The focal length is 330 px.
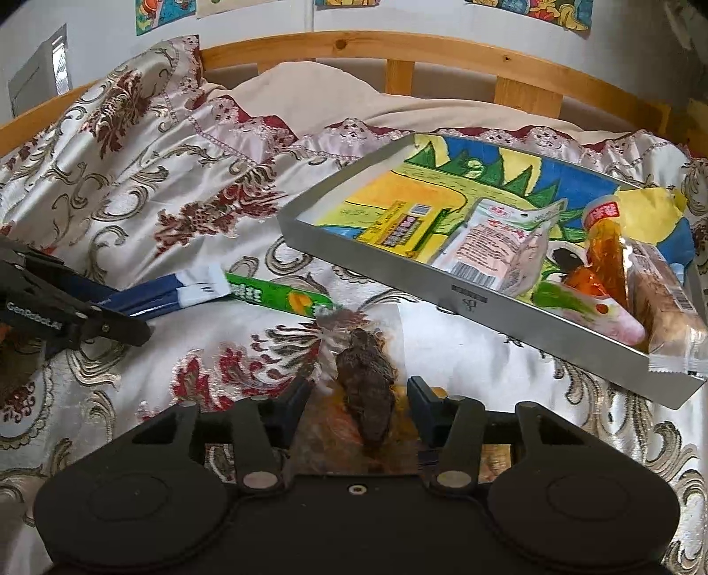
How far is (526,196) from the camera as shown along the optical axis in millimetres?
308

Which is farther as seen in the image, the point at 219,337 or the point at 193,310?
the point at 193,310

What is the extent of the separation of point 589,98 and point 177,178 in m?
0.643

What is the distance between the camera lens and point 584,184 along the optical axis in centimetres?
28.9

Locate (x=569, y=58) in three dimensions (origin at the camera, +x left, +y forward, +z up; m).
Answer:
(-0.379, 0.374, 0.443)

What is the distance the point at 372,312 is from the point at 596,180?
30.5cm

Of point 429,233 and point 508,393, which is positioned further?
point 429,233

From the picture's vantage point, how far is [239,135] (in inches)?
15.80

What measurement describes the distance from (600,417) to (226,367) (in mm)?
223

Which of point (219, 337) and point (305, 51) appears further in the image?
point (305, 51)

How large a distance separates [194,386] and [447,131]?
1.402 ft

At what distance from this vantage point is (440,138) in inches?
15.13

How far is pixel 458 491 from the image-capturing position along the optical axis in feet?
0.172

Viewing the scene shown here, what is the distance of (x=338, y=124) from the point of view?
0.417 meters

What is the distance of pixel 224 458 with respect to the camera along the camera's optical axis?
0.145m

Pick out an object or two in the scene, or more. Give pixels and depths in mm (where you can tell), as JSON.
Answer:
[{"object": "clear-wrapped brown snack", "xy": [367, 381]}, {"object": "metal tray", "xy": [486, 305], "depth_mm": 188}]

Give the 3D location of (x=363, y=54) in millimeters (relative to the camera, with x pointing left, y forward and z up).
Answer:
(-8, 453, 435)

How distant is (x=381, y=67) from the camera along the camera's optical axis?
0.465 m
